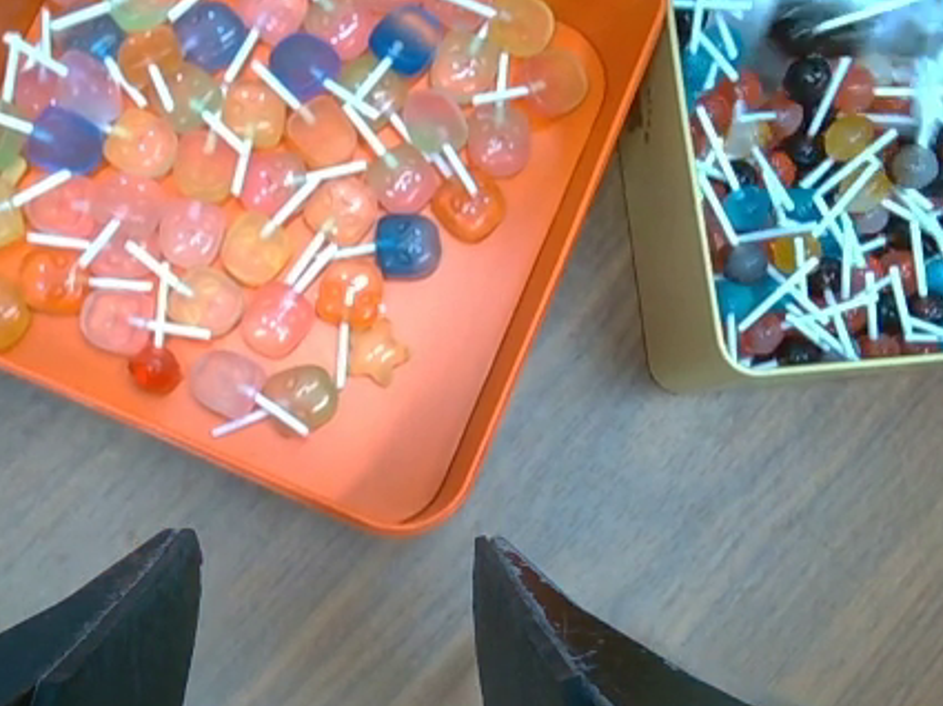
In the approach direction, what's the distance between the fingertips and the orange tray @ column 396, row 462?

9.3 centimeters.

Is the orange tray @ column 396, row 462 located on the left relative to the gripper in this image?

No.

